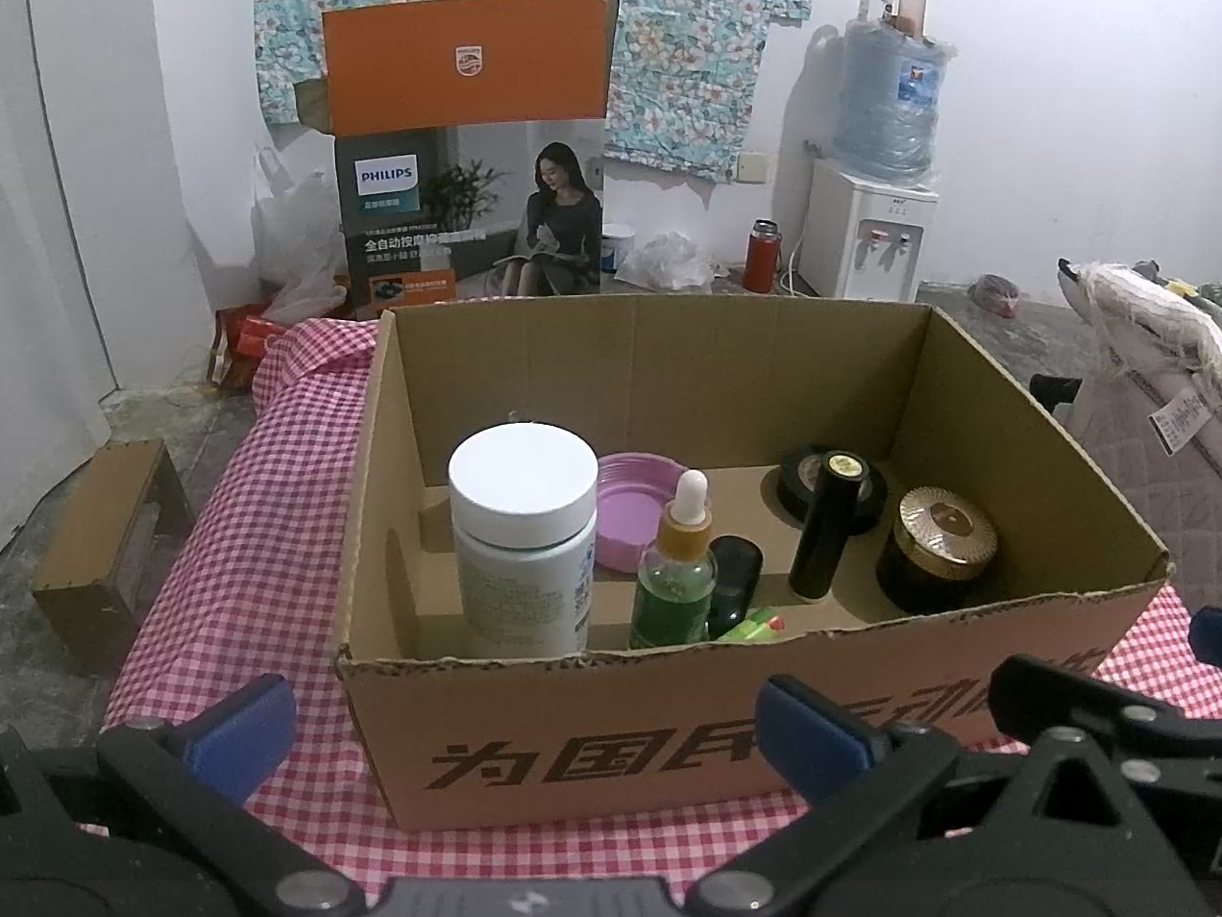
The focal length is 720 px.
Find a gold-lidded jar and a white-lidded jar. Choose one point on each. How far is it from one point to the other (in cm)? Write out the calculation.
Gold-lidded jar: at (943, 540), depth ≈ 30.7 cm
White-lidded jar: at (522, 480), depth ≈ 25.1 cm
Offset across the image ≈ 20.5 cm
Depth offset = 30.7 − 25.1 = 5.6 cm
Total distance = √(offset across the image² + depth offset²) = √(20.5² + 5.6²) = 21.3 cm
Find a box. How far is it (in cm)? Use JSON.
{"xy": [720, 384], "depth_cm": 41.2}
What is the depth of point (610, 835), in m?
0.25
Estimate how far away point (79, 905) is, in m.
0.05
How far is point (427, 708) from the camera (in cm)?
18.8
